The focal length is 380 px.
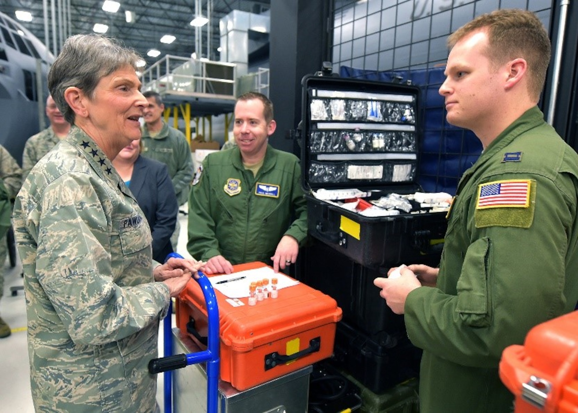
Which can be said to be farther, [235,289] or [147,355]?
[235,289]

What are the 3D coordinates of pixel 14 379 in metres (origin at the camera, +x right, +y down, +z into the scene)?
(-1.68, 1.06, 2.35)

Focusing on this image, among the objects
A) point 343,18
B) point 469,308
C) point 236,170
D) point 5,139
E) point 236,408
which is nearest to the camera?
point 469,308

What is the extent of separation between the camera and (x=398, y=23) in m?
2.71

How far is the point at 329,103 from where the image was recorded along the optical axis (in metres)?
1.94

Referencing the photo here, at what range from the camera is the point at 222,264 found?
1657mm

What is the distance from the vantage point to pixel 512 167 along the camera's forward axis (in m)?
0.83

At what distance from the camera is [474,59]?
0.94 m

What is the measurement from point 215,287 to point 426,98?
167cm

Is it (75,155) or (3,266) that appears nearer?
(75,155)

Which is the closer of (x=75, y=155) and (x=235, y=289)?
(x=75, y=155)

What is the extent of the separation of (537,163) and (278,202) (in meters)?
1.36

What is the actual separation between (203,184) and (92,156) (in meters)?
1.02

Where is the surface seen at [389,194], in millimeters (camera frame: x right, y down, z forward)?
(519, -62, 1983)

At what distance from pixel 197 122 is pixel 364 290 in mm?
12929

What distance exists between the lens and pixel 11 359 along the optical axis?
2576 millimetres

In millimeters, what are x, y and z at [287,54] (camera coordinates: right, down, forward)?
(-7, -1079, 2719)

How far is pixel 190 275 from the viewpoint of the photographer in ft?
4.17

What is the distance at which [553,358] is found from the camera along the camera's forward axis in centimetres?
46

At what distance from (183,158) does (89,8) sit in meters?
14.3

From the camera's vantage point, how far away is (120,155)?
87.6 inches

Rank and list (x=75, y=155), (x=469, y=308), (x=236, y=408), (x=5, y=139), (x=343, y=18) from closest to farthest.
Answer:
(x=469, y=308) → (x=75, y=155) → (x=236, y=408) → (x=343, y=18) → (x=5, y=139)

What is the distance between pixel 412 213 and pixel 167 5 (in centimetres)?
1677
